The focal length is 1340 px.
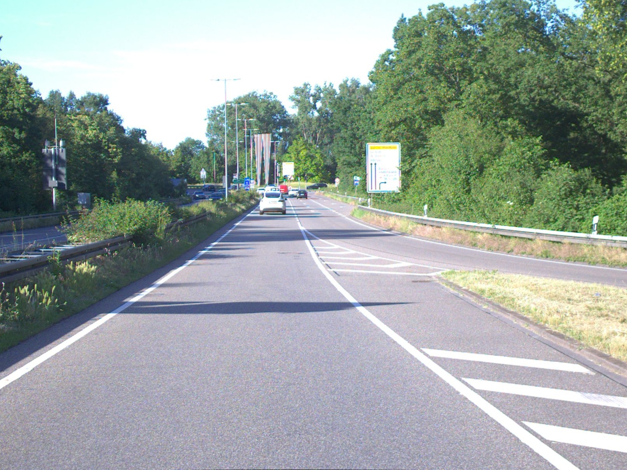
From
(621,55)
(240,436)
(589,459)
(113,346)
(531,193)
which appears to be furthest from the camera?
(621,55)

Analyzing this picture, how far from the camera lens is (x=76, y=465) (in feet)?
26.2

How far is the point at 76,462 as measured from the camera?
26.7 feet

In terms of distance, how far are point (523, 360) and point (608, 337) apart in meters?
1.64

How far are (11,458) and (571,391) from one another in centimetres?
515

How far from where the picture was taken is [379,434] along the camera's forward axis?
922cm

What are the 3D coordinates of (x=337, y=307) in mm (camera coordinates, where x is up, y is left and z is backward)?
(-1090, -366, -20322)

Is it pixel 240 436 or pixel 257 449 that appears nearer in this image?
pixel 257 449

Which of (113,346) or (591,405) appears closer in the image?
(591,405)

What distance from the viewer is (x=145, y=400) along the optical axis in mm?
10684

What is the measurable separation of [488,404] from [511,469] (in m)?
2.62

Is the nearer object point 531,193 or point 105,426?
point 105,426

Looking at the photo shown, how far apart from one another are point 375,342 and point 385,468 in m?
7.33

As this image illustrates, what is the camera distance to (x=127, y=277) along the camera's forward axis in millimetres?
26055

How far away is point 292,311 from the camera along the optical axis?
766 inches

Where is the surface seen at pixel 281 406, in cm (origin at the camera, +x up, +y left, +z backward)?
(-133, 25, -1049)

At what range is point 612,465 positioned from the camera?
8138 mm

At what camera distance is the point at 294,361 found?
1346 cm

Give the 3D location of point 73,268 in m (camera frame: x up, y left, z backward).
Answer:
(-0.55, 3.93, -21.90)

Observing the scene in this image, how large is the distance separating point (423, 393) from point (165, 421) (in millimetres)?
2583

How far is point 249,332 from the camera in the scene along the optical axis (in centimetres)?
1637

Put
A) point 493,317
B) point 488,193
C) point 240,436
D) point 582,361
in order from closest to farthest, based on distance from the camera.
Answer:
point 240,436
point 582,361
point 493,317
point 488,193

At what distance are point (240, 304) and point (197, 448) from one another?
39.6ft
